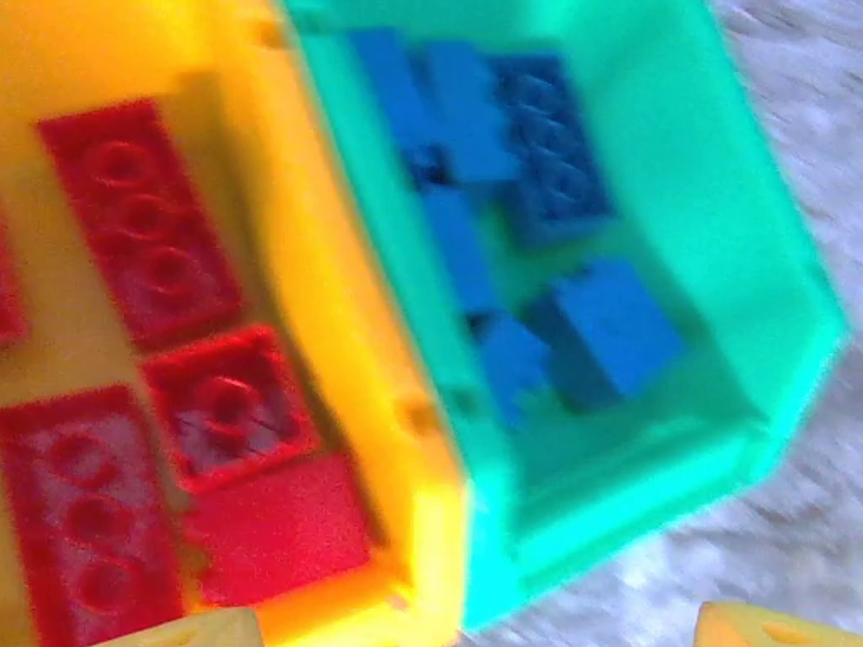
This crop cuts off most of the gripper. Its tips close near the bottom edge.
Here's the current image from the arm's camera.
In the tool frame, the up-or-down offset from the tool line to the small yellow open-topped plastic bin @ 15,59 is 3.0 inches up.
From the hand's current position, the matching green plastic bin @ 575,485 is to the right.
The forward offset of the long red plastic lego brick @ 165,267 from the gripper's fingertips along the approach axis is 4.2 inches.
